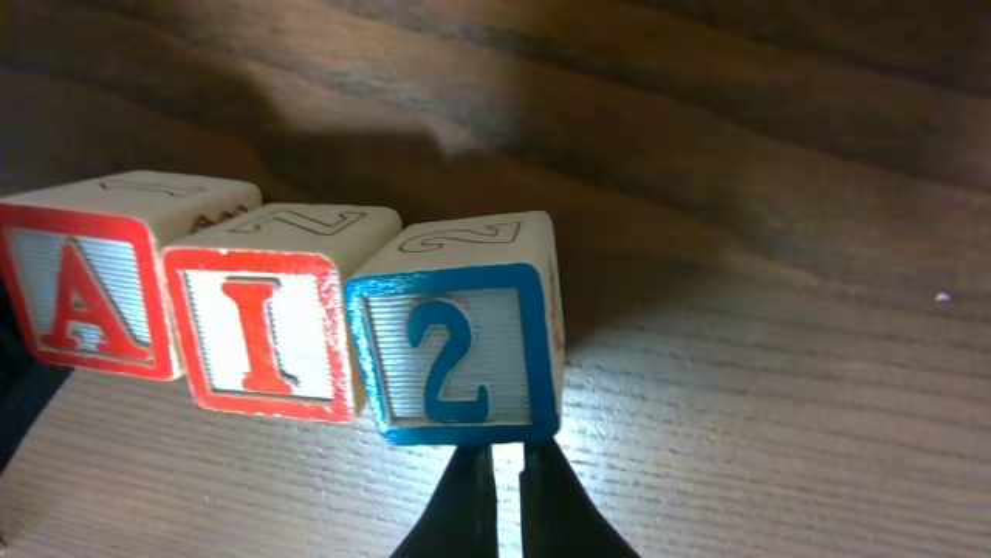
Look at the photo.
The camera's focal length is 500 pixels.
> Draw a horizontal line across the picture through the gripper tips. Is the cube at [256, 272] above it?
yes
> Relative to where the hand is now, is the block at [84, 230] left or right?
left
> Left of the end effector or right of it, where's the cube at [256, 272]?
left
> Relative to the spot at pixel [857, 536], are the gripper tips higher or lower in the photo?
higher
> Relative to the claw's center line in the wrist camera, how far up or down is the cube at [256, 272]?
up: 4.1 cm
